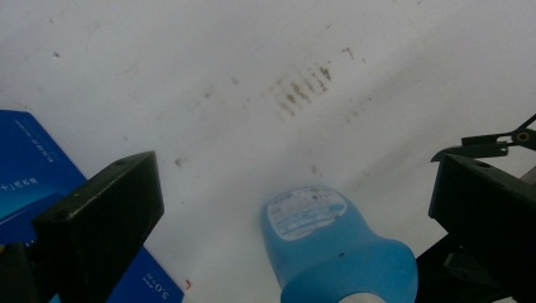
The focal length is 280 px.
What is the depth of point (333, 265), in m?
0.149
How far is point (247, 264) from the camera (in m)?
0.302
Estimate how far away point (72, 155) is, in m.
0.273
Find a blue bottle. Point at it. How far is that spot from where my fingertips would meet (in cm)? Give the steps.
Where the fingertips would meet: pixel (291, 169), depth ~ 11.4 cm
Blue bottle: pixel (338, 264), depth ~ 14.9 cm
Ahead = object depth - fingertip depth = 14.9 - 11.4 = 3.5 cm
Right of the fingertips ~ 2.9 cm
Down from the fingertips ~ 5.4 cm
Straight-line distance = sqrt(ahead**2 + right**2 + down**2) = sqrt(3.5**2 + 2.9**2 + 5.4**2) = 7.1 cm
